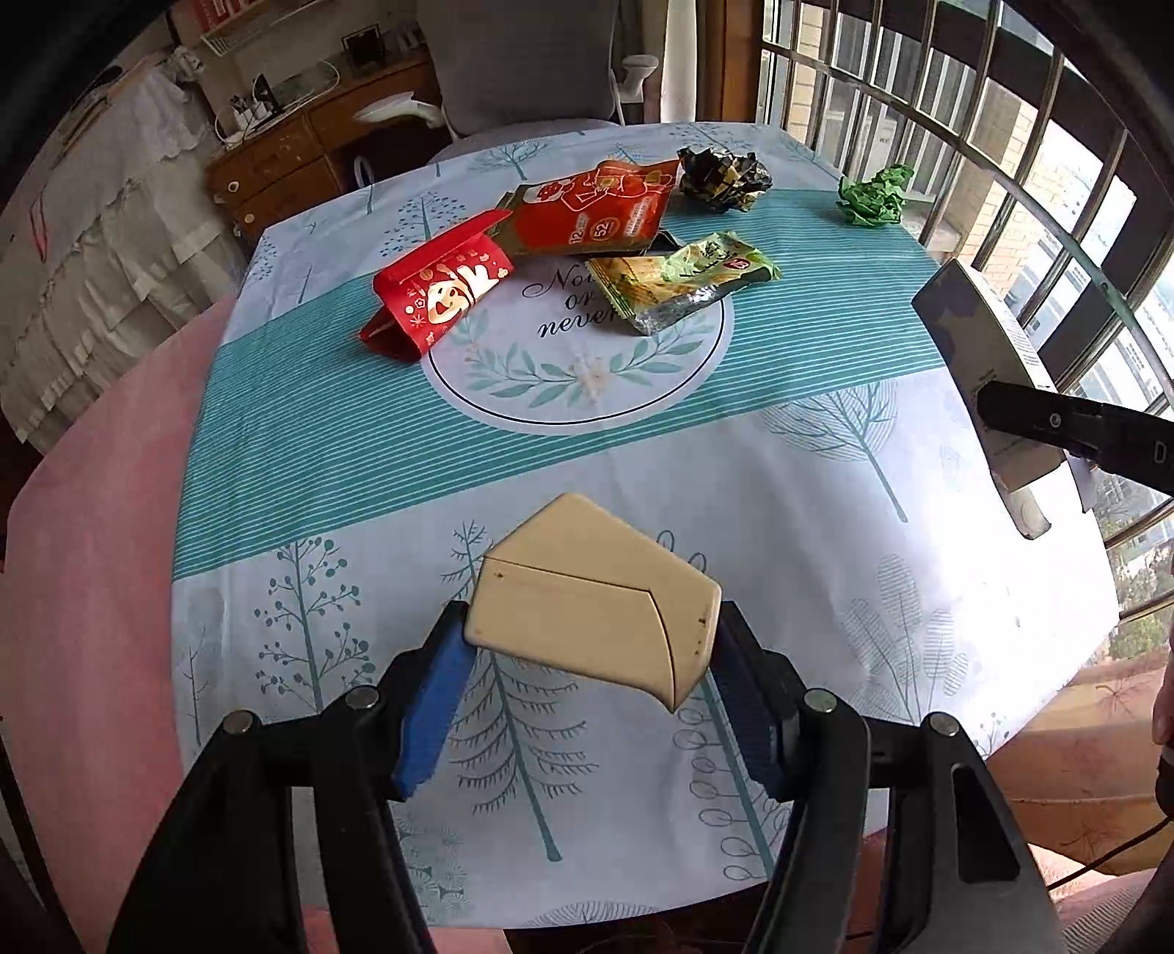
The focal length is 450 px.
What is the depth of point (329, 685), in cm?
18.5
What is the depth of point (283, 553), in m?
0.217
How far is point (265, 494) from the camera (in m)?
0.235
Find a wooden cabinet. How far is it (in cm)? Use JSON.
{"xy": [293, 161], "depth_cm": 77.4}
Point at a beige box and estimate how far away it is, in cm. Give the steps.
Position in the image: (587, 609)
Edges: (485, 556), (715, 635)
Size in pixels = sqrt((715 - 485)**2 + (635 - 556)**2) = 243 px
Real size ~ 5.7 cm
Distance from the camera = focal length * real size / size in pixels = 450 * 5.7 / 243 = 10.6 cm
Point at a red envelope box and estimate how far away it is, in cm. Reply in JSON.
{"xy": [442, 293], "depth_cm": 24.9}
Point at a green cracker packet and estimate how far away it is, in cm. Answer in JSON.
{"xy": [682, 281], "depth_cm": 24.9}
